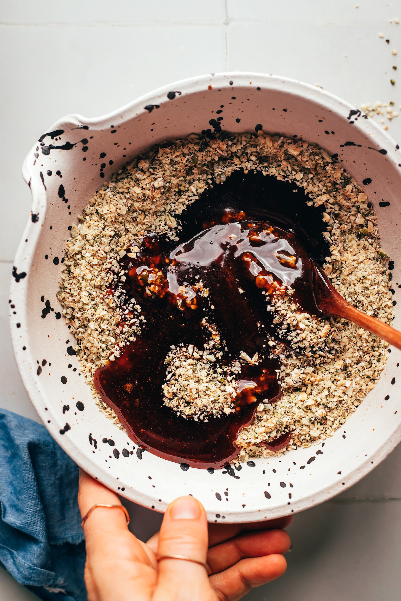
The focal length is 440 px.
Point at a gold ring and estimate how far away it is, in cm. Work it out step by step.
Position in the image: (183, 557)
Endpoints: (156, 555), (208, 565)
Size in the image = sqrt((208 - 156)^2 + (565 - 555)^2) = 53 px
True size: about 2.1 cm
Distance = focal length * true size / size in the image = 440 * 2.1 / 53 = 17.4 cm
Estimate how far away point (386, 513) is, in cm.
24.5
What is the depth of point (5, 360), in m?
0.237
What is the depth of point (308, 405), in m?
0.211
